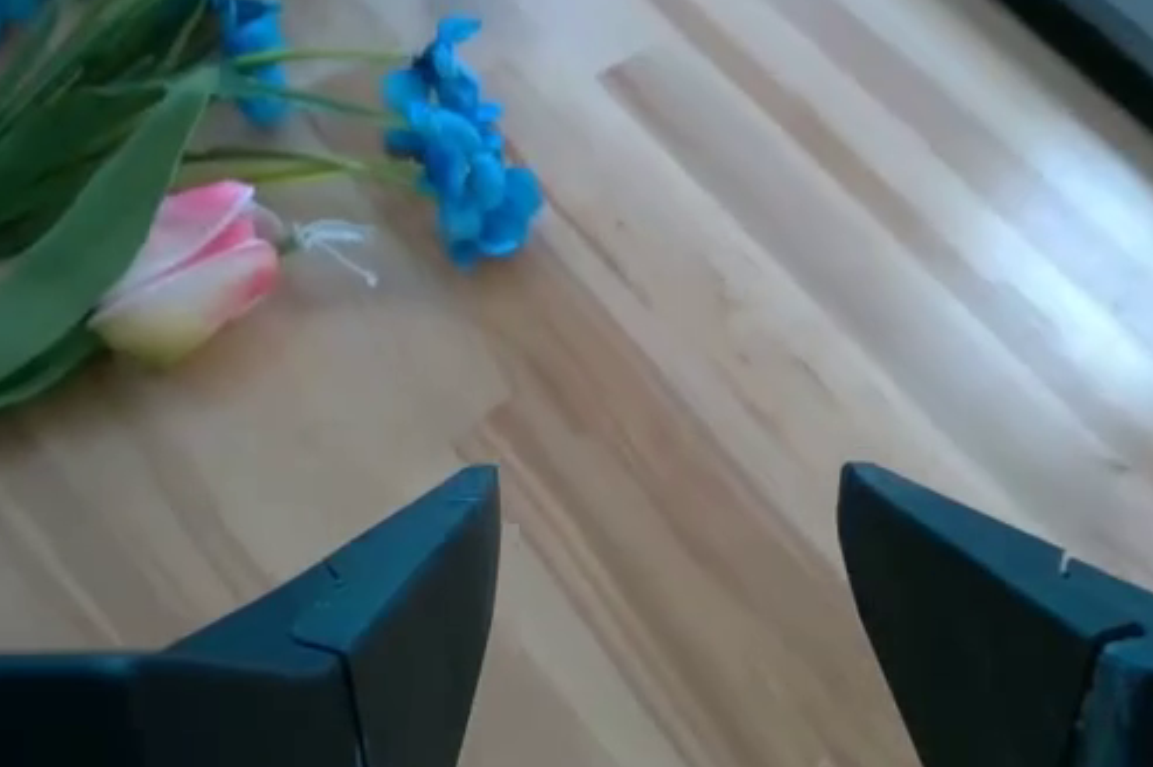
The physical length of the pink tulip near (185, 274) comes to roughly 4.7 centimetres.
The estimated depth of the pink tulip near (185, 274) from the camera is 17.3 centimetres.
